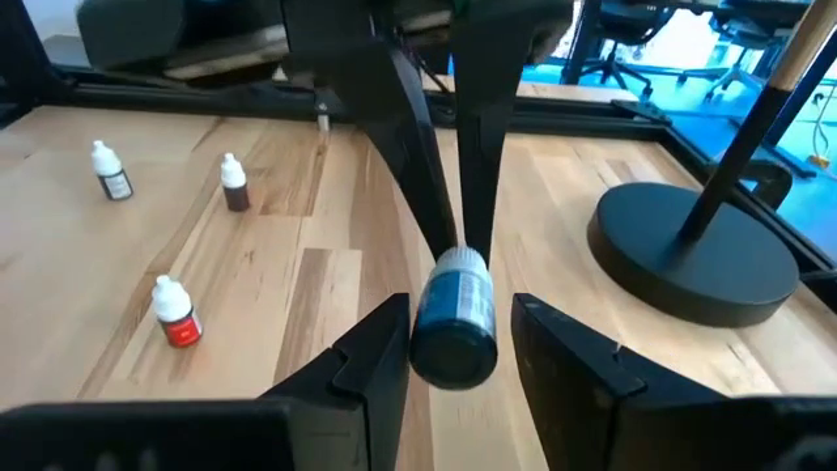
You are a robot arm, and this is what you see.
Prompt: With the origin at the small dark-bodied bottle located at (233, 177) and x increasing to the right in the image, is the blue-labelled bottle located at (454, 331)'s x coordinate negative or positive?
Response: Positive.

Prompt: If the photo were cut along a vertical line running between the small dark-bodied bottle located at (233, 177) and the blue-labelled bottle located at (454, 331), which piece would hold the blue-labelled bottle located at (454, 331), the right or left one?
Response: Right.

